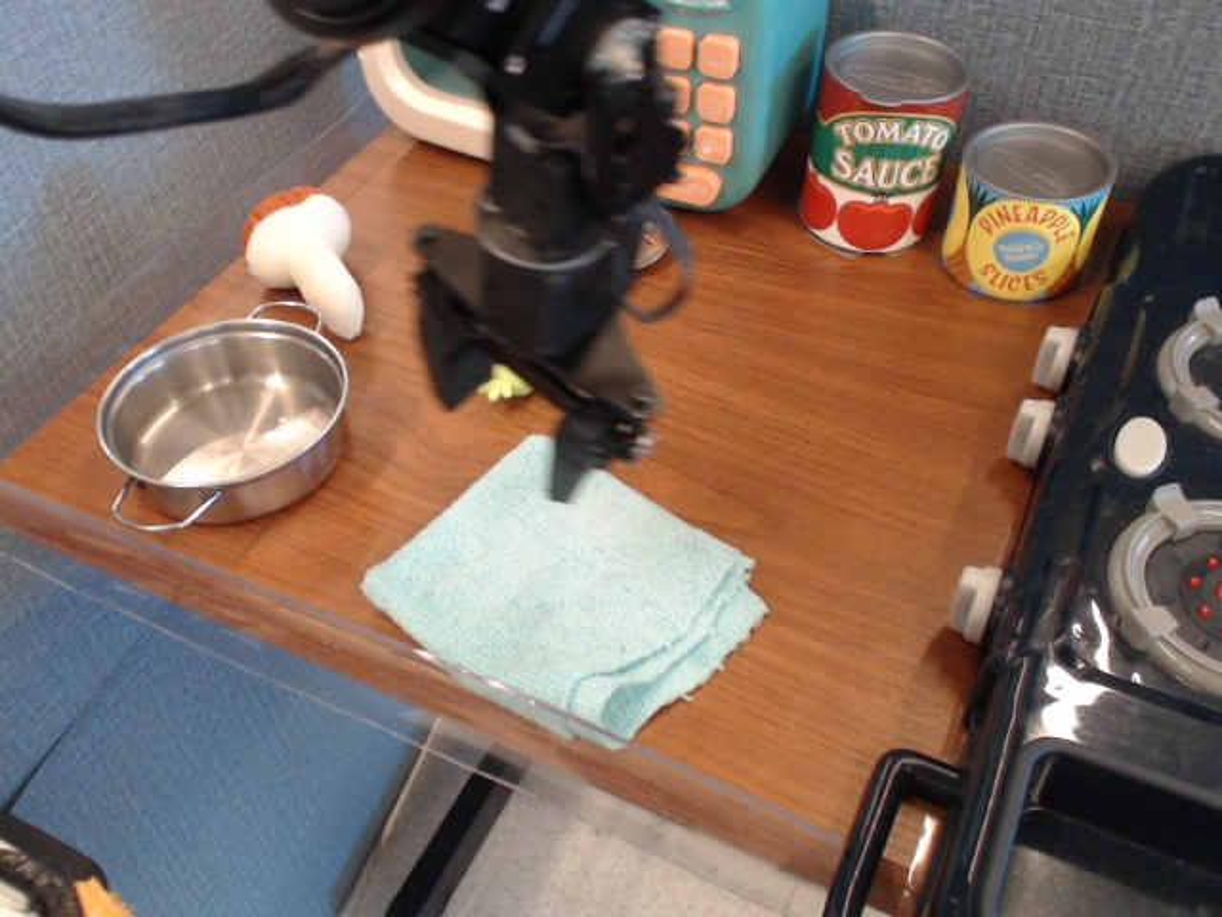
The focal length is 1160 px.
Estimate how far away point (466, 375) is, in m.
0.416
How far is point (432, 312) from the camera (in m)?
0.381
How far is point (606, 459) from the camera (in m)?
0.411
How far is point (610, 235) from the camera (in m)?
0.329
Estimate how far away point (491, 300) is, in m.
0.355
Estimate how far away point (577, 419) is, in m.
0.364
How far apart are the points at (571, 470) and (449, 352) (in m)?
0.059
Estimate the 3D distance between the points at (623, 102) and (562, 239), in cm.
5.0
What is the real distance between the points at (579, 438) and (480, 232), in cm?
7.6
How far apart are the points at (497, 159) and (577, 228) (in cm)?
2.8
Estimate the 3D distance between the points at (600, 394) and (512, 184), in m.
0.073
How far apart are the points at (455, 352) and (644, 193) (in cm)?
10.8
